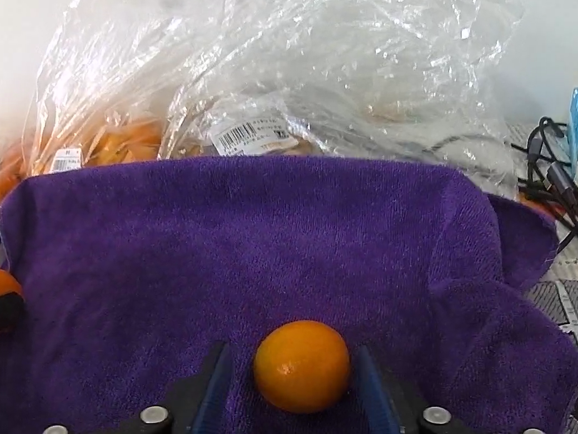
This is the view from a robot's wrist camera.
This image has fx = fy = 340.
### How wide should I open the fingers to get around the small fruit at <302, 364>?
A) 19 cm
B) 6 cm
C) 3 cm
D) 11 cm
C

